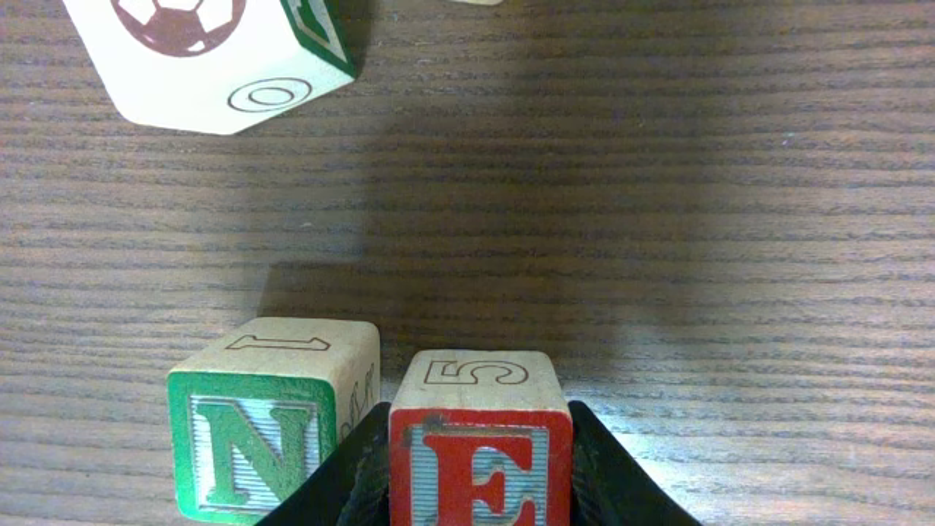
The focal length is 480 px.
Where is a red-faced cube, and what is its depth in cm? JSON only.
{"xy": [478, 415], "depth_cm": 7.4}
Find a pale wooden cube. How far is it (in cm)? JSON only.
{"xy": [273, 392], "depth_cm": 7.8}
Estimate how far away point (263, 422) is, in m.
0.079
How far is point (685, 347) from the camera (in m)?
0.103
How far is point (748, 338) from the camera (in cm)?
10.2
